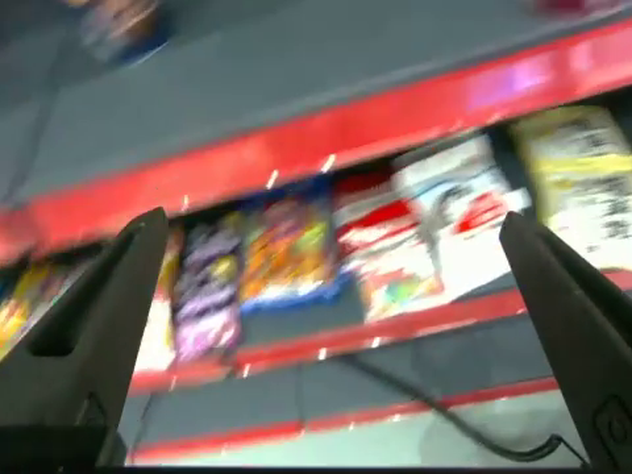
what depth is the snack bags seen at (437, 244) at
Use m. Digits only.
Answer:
0.646
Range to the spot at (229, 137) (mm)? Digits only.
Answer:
312
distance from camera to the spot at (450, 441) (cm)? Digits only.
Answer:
94.2
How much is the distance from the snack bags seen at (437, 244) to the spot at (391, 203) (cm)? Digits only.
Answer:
10.0
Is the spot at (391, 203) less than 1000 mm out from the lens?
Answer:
Yes
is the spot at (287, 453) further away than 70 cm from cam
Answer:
Yes
